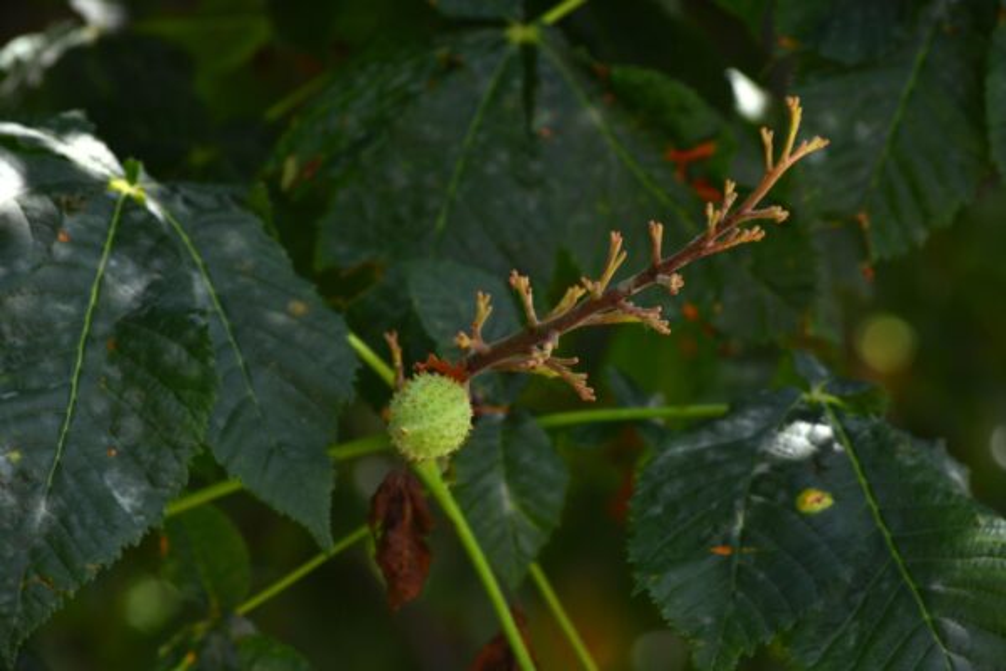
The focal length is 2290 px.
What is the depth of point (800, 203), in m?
0.94
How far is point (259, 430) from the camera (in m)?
0.76
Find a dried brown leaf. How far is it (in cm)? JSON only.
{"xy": [401, 535], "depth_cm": 80.1}
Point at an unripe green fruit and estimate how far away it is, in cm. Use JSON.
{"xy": [430, 416], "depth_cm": 75.9}
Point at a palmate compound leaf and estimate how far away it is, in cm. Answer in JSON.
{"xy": [515, 173], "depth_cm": 93.4}
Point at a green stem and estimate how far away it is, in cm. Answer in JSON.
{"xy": [547, 423], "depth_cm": 88.4}
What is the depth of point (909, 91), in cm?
93.1
